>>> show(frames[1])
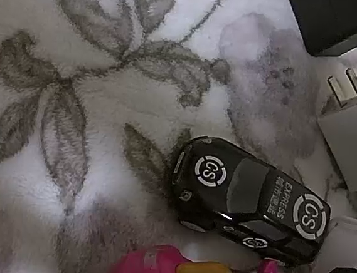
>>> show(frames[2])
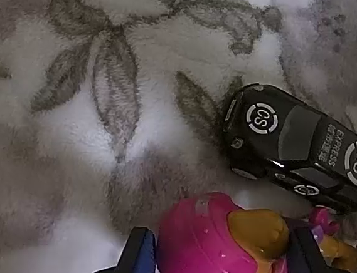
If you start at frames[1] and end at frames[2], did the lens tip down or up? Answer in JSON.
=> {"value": "down"}
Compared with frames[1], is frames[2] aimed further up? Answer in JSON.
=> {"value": "no"}
